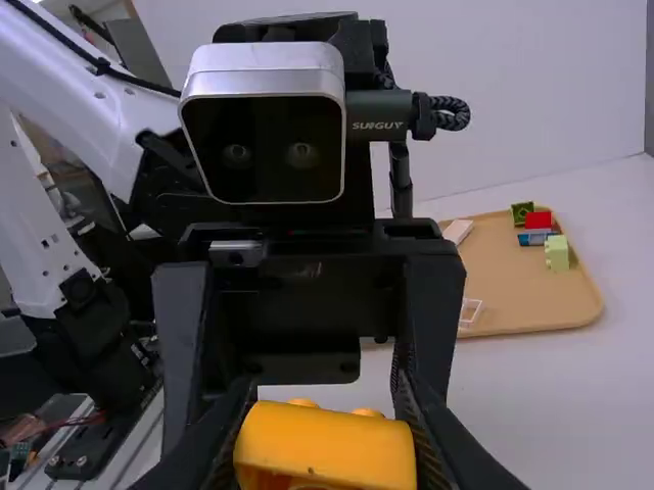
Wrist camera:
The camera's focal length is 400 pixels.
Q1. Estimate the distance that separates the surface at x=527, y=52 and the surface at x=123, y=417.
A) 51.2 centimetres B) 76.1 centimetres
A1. B

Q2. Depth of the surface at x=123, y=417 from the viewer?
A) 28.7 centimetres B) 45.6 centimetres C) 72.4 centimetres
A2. B

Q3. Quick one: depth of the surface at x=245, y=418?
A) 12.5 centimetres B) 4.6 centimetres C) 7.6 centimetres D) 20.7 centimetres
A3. C

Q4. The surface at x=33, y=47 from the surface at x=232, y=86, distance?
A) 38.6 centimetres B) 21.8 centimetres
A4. B

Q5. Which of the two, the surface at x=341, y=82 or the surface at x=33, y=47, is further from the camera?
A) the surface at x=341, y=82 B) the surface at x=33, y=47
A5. B

